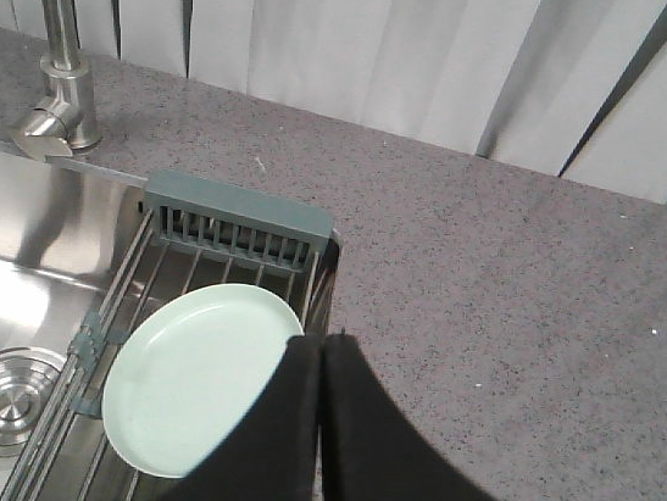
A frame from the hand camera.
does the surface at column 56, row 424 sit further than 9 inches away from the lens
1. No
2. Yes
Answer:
2
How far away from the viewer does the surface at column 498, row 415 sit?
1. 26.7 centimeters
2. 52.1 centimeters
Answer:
2
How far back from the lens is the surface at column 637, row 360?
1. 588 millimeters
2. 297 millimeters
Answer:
1
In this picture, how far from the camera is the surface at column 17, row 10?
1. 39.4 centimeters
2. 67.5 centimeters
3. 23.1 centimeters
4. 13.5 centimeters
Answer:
2
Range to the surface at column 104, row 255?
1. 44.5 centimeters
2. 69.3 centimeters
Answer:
2
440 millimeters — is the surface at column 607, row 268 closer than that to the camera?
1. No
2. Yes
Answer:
1
